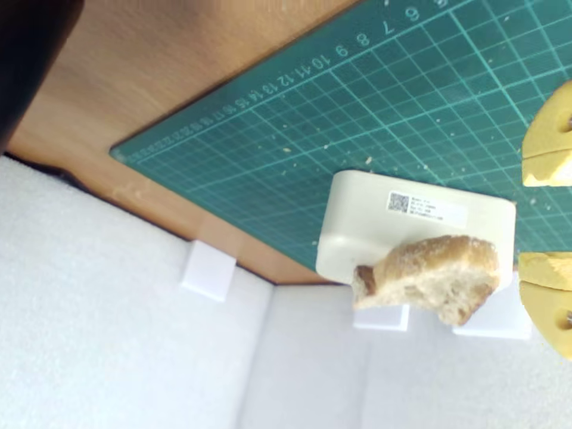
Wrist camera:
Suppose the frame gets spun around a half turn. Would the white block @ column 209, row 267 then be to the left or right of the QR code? Right
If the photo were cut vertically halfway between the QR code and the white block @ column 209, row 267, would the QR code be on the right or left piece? Right
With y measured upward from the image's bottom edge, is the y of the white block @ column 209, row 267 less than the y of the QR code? Yes
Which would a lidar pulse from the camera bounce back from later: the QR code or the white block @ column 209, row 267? The white block
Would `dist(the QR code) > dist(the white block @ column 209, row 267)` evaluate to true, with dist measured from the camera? No
